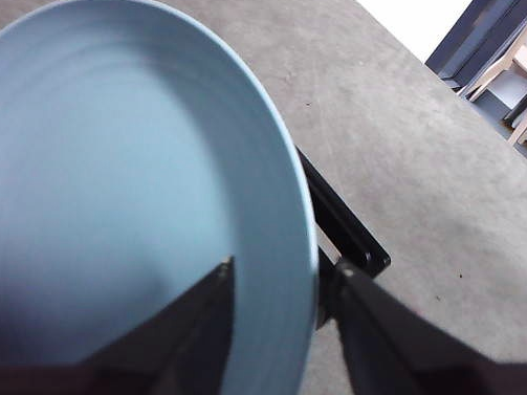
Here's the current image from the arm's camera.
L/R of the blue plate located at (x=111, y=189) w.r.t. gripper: left
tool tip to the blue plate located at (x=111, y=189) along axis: 4.7 cm
